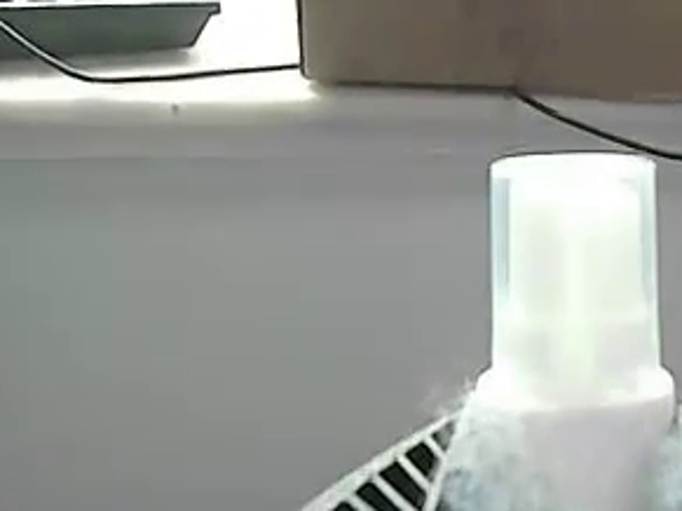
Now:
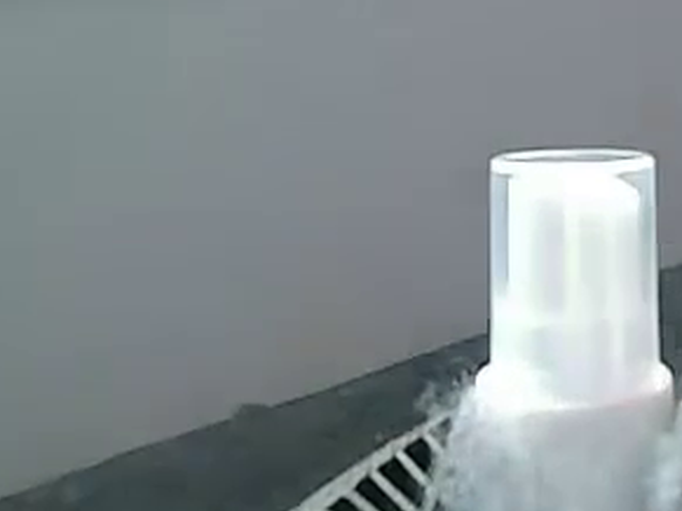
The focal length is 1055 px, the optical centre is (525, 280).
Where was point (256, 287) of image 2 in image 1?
hidden
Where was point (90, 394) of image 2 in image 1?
hidden
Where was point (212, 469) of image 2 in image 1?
out of view
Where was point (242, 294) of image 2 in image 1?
hidden
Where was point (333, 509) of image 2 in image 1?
on the gripper
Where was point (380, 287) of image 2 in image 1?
out of view
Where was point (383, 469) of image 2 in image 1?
on the gripper
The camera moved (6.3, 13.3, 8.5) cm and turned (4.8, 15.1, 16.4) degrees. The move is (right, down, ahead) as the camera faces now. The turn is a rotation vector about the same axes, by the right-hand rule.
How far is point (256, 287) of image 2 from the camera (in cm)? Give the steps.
Match in image 1: hidden, so can't triangulate
Depth ≈ 50.1 cm
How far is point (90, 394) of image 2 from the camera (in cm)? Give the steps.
Match in image 1: hidden, so can't triangulate
Depth ≈ 47.0 cm
